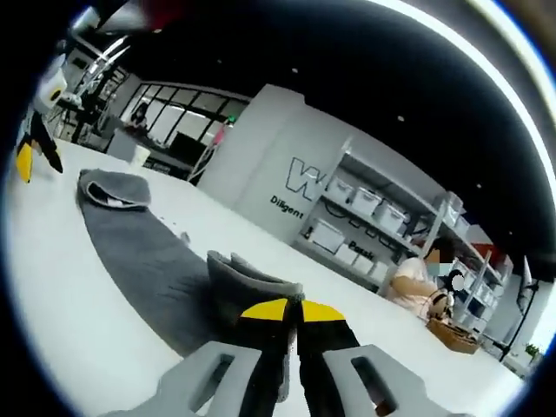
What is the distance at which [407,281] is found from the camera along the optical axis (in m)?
0.927

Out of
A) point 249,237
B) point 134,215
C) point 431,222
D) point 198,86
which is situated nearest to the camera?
point 134,215

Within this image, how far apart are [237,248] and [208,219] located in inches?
7.00

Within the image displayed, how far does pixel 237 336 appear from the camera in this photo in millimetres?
68

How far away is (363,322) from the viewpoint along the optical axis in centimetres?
39.8

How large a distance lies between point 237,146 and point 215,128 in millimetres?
1296

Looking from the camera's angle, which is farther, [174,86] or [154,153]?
[174,86]

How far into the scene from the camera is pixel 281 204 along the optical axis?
263.4 centimetres

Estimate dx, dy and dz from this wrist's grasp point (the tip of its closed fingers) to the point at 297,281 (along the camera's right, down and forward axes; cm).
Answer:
(1.3, 12.0, 34.5)

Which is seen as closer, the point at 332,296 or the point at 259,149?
the point at 332,296

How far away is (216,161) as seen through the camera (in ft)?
8.327

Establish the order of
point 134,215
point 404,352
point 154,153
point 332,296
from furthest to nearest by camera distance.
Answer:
point 154,153
point 332,296
point 404,352
point 134,215

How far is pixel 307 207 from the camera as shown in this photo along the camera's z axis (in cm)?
260.1

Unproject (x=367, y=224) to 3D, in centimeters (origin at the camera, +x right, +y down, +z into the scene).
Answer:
(113.5, 11.6, 249.3)

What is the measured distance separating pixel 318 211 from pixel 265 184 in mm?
857

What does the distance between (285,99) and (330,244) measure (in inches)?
90.99

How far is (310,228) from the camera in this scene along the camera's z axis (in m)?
2.286

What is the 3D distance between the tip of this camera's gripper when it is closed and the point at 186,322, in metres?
0.129

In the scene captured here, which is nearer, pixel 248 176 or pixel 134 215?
pixel 134 215

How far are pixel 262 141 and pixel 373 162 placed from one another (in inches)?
67.23

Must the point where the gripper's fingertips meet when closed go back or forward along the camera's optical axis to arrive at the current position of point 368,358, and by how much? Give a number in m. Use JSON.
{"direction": "back", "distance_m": 0.073}

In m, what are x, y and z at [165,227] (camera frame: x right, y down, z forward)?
(-0.238, 0.020, 0.297)

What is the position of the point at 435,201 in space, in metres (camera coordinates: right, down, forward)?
(2.290, -0.241, 2.184)

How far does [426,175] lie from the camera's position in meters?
2.403

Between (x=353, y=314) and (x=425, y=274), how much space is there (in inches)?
38.11

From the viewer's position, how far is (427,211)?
1934 millimetres

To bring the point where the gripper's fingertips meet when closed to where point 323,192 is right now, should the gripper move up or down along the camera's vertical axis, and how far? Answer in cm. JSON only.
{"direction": "up", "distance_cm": 32.0}
